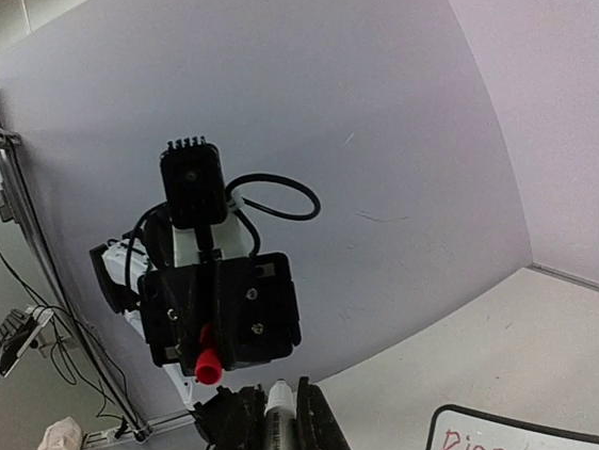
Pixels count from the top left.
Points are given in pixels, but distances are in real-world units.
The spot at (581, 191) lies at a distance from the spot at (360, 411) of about 61.0 centimetres.
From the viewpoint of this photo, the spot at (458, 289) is 80.4 centimetres away.
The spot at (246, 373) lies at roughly 74.3 centimetres from the camera.
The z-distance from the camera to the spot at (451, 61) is 73.9 centimetres.
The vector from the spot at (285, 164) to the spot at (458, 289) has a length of 49.3 centimetres.
